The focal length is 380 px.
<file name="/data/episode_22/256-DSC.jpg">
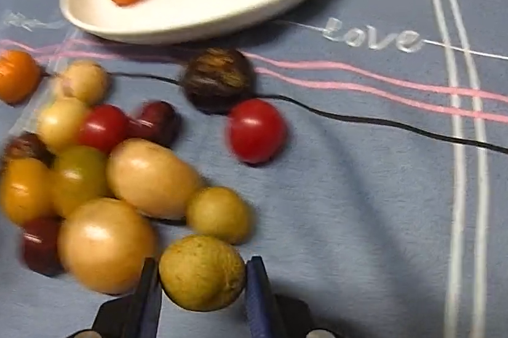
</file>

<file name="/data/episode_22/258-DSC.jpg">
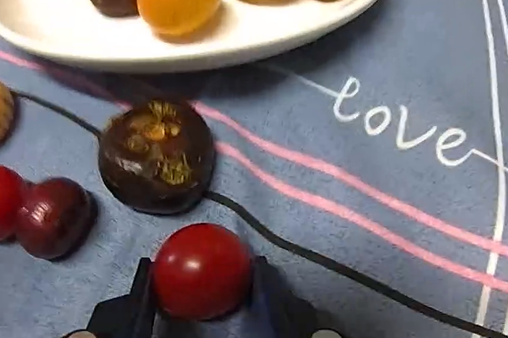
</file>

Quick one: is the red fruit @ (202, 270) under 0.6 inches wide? No
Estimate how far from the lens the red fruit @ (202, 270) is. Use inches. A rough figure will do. 4 inches
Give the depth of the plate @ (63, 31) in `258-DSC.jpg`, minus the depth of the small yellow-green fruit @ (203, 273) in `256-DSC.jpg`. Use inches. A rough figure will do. 3 inches
